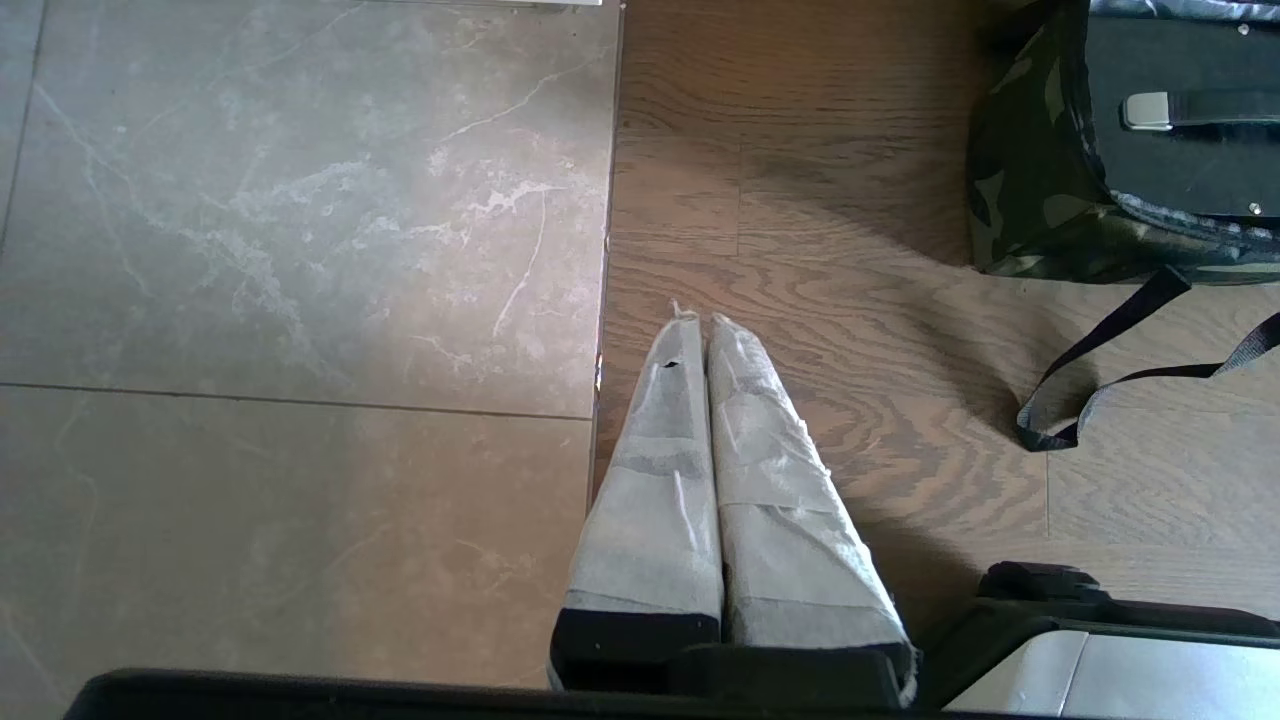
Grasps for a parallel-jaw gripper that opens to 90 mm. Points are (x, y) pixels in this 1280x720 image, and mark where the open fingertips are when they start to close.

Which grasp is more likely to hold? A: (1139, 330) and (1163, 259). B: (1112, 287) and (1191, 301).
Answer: B

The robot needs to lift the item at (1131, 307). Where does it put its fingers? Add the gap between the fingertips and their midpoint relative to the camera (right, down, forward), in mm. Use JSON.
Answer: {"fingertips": [[1125, 285], [1175, 305]], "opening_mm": 42, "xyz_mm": [407, -61, 522]}

